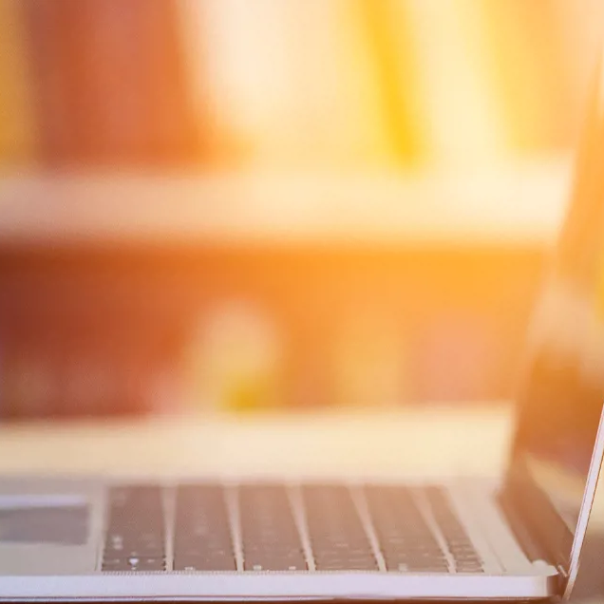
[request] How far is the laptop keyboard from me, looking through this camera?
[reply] Roughly 55.2 cm
